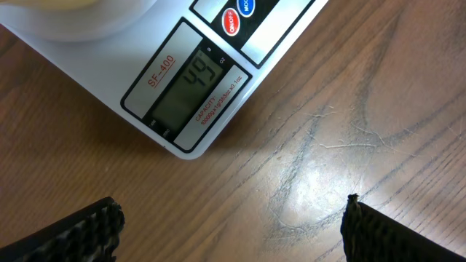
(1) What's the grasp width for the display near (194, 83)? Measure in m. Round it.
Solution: Side to side, the width of the display near (194, 83) is about 0.02 meters.
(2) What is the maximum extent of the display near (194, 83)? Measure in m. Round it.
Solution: From one end to the other, the display near (194, 83) is roughly 0.05 meters.
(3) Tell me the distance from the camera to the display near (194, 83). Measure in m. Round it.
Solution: The display near (194, 83) sits 0.15 meters from the camera.
